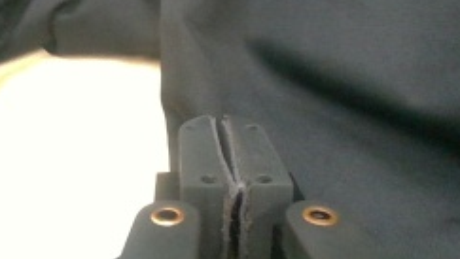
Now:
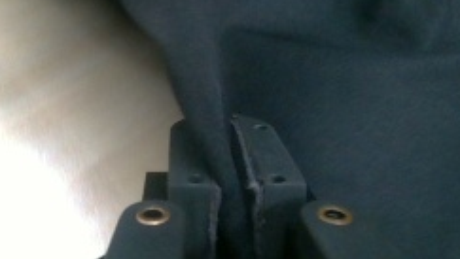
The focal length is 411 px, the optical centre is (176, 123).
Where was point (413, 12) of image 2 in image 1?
out of view
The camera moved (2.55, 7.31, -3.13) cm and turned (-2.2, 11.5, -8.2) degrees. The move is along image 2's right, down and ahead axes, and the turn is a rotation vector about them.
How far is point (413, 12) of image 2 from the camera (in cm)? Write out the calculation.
Same point in image 1: out of view, so can't triangulate
Depth ≈ 19.1 cm
